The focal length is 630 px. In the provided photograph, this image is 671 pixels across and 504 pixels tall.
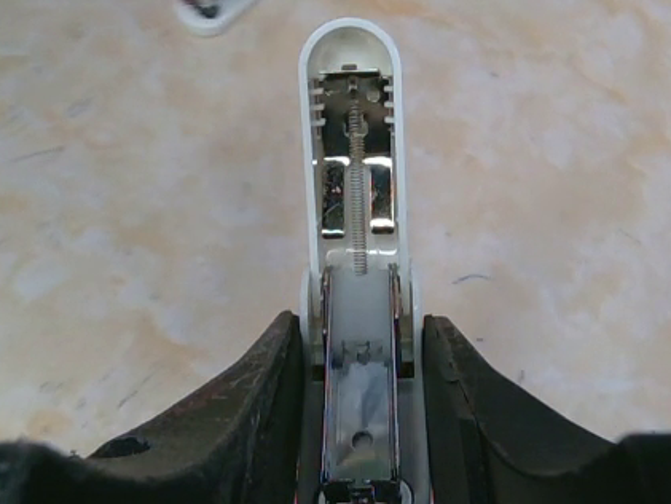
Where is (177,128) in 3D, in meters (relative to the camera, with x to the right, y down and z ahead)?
(-0.069, -0.054, 0.279)

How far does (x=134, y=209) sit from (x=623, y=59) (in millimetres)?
261

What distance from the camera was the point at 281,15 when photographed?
302 millimetres

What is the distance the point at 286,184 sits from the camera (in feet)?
0.913

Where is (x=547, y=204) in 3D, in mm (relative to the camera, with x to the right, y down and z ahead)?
(102, -23, 293)

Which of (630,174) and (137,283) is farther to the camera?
(630,174)

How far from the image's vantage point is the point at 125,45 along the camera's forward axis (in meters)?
0.286

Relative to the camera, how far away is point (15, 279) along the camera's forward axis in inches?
9.94

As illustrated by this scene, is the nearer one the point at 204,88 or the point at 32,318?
the point at 32,318

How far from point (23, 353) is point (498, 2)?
0.277 meters

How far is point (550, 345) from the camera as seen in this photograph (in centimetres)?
27.4

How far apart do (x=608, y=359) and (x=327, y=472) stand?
199 millimetres

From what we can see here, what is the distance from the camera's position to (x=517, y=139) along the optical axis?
30.1 centimetres

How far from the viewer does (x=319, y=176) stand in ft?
0.468

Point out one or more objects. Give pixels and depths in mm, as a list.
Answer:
- white-and-grey stapler (353,141): 141 mm

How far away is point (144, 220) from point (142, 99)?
0.184 ft

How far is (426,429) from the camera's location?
0.119 m
